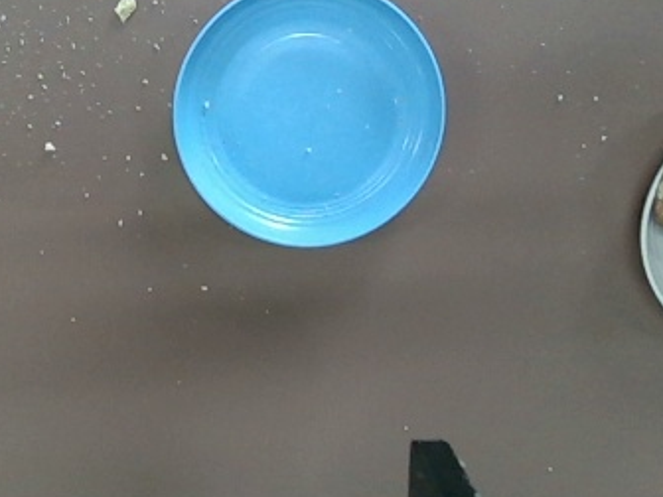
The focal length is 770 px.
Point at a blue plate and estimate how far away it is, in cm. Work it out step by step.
Location: (310, 111)
Edge pixels: (174, 111), (444, 111)
Span in pixels = 444 - 174 = 270 px
Real span ~ 19.7 cm
Distance = focal length * real span / span in pixels = 770 * 19.7 / 270 = 56.2 cm
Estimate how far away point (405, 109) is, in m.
0.567
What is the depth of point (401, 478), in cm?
63.6
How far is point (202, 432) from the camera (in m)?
0.633
